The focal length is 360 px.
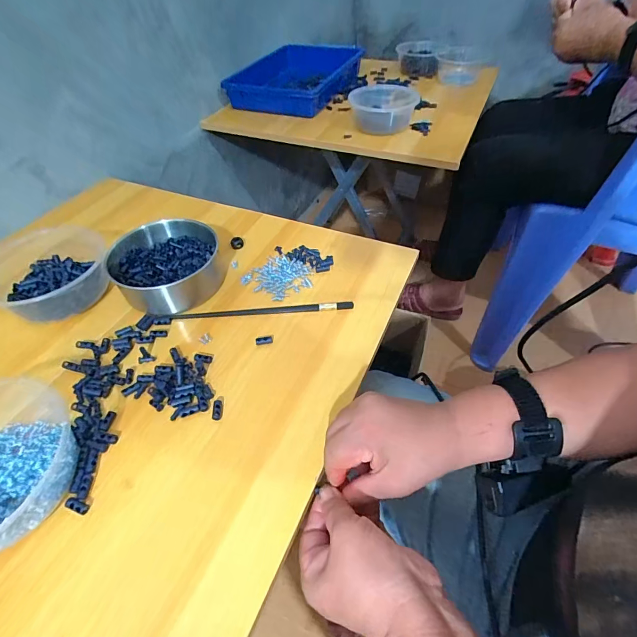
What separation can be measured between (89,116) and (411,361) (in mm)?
798

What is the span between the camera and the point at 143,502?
30.0cm

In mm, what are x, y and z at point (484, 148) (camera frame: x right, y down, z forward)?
(324, -331, 710)

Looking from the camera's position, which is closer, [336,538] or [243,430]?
[336,538]

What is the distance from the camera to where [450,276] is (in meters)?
0.914

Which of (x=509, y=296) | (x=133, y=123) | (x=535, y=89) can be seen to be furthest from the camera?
(x=535, y=89)

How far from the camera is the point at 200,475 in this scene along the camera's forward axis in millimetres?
316

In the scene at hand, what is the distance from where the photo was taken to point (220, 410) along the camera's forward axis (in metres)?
0.348

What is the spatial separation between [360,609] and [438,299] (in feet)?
2.865

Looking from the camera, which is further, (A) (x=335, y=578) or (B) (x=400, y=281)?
(B) (x=400, y=281)

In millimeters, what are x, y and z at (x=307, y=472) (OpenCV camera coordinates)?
(-9, 136, 322)

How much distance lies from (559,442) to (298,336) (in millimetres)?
254

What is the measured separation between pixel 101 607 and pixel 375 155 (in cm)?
73.4

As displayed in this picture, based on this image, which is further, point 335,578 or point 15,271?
point 15,271

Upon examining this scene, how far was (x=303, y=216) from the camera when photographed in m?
1.400

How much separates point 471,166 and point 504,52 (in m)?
0.741

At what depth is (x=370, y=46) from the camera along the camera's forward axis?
1240mm

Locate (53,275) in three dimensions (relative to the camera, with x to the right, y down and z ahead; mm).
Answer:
(-330, -54, 454)

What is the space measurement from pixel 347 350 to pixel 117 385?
0.776 feet

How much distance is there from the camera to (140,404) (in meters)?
0.352

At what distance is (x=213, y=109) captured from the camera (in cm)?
82.3

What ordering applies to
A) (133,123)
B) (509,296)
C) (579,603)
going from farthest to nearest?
(509,296)
(133,123)
(579,603)

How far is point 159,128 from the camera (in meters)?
0.707
